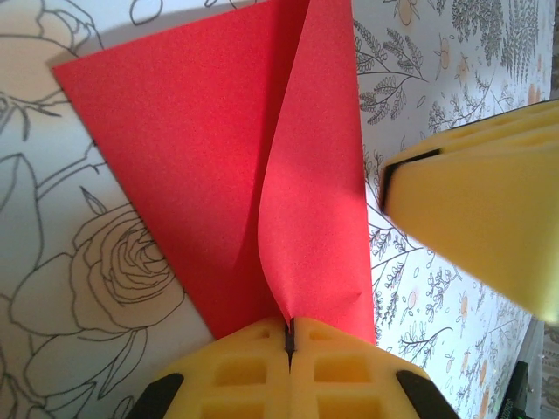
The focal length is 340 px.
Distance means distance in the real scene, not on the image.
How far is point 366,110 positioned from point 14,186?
0.348ft

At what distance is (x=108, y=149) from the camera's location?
6.1 centimetres

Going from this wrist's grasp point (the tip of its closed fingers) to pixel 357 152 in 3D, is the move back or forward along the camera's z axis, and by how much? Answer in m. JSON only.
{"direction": "forward", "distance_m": 0.023}

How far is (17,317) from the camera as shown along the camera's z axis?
5.4 cm

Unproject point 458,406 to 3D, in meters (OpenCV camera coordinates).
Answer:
(0.127, 0.143, 0.244)

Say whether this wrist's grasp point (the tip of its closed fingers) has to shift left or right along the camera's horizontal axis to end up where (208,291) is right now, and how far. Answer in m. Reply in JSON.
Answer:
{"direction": "left", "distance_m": 0.019}

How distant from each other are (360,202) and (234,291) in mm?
58

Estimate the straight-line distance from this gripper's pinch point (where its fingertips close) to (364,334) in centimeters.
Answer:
4.9

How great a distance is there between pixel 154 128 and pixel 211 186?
0.017 metres

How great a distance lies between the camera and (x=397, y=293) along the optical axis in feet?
0.507

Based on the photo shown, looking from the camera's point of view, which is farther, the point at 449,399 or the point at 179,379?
the point at 449,399

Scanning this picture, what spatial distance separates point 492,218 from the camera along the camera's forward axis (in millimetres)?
67

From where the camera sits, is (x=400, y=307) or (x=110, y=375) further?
(x=400, y=307)

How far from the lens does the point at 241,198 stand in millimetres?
82

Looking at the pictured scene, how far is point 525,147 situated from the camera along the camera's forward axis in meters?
0.065

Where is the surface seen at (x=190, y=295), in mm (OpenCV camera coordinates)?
(-20, 19, 76)

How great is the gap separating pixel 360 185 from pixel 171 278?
7.3cm

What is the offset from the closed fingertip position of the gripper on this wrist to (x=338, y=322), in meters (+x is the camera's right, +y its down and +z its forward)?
(0.017, 0.004, 0.021)

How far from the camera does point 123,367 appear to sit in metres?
0.066

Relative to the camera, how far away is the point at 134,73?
0.063 m

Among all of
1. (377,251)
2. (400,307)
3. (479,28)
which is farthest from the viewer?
(479,28)

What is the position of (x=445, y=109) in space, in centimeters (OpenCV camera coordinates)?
(8.6, -5.3, 17.9)

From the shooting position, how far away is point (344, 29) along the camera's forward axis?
0.352 ft

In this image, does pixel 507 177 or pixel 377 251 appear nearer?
pixel 507 177

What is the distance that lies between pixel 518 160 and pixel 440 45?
13.3 centimetres

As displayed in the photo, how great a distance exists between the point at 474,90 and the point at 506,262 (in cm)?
18.7

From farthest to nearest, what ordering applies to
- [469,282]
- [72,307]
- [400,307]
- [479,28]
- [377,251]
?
[469,282] > [479,28] > [400,307] > [377,251] > [72,307]
